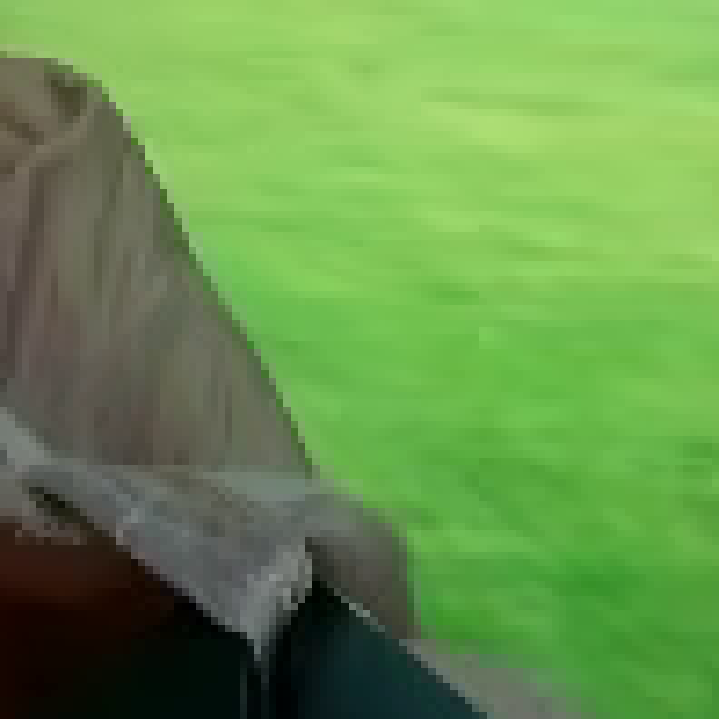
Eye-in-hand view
- Estimate the camera's range to the surface at (214, 432).
- 0.469 m
- Please report the distance between the lens and the surface at (424, 439).
- 0.486 m
- Estimate the real-world distance between the surface at (606, 490) and the surface at (47, 156).
- 0.187 m
- Give the depth of the surface at (403, 395) relative to the camera.
- 0.487 m
- Please compute the straight-line distance between the surface at (214, 432) and the surface at (424, 439).
- 0.063 m
- Say the depth of the surface at (635, 250).
- 0.491 m
- In this picture, how far from the camera is the surface at (606, 490)?
- 0.485 m
